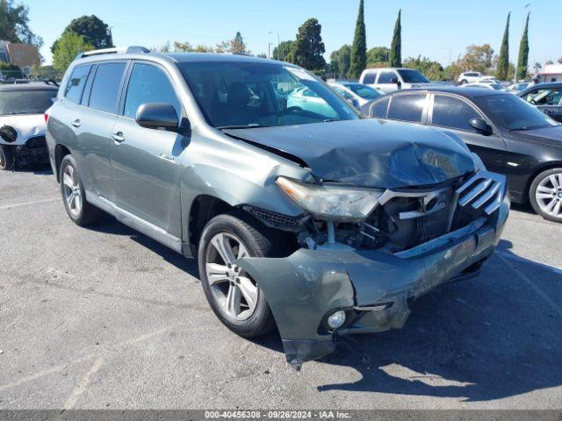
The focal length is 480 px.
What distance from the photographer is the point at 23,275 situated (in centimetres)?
447

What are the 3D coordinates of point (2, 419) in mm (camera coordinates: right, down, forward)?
(-1521, 1143, 2605)

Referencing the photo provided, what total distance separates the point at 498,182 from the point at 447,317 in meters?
1.10

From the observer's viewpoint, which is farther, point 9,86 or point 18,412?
point 9,86

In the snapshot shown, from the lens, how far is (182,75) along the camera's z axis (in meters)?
3.84

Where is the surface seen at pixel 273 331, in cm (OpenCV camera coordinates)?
(-5, 87, 343)

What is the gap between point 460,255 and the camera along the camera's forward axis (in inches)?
122

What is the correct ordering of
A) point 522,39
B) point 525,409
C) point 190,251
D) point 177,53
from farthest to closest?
point 522,39 > point 177,53 > point 190,251 > point 525,409

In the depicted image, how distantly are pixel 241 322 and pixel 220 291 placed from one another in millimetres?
346

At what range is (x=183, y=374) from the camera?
9.77ft

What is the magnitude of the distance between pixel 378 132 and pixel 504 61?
74.3m

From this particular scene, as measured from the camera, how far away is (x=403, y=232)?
3043 mm

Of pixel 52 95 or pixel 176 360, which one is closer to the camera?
pixel 176 360

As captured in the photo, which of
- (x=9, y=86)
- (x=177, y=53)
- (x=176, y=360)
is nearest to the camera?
(x=176, y=360)

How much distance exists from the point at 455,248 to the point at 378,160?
0.76m

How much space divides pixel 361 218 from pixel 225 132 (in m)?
1.30

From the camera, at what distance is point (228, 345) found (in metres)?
3.29

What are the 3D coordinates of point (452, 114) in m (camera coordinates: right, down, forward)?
(2.51, -1.41, 6.99)

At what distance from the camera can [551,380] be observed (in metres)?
2.90

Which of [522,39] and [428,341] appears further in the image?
[522,39]

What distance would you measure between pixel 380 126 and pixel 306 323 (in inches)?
73.9

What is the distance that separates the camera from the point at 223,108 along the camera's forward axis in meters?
3.76

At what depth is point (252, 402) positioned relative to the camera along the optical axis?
2729 mm
